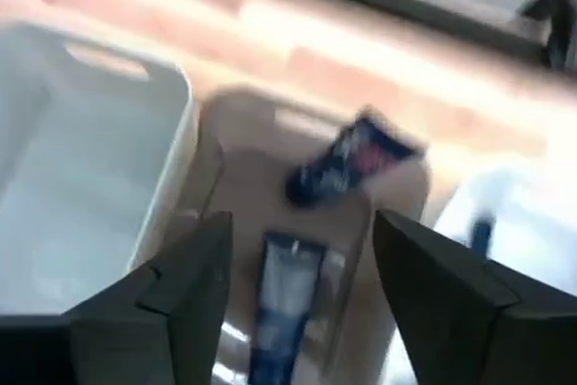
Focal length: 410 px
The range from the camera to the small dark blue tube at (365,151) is 9.8 inches.
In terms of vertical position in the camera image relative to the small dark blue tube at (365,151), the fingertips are further down.
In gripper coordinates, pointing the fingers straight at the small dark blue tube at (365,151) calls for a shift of 1.8 inches to the right and 0.9 inches down.
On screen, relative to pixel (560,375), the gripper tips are higher.
